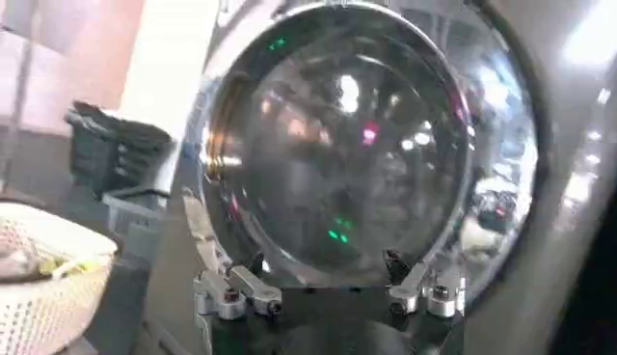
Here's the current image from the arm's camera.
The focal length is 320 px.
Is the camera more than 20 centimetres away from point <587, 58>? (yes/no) yes
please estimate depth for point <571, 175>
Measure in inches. It's roughly 12.8 inches from the lens.
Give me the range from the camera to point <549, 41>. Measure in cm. About 33.7 centimetres.
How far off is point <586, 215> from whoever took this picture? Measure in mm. 326 millimetres.
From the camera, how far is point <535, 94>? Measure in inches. Roughly 13.4 inches.
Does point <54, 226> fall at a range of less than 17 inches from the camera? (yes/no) no
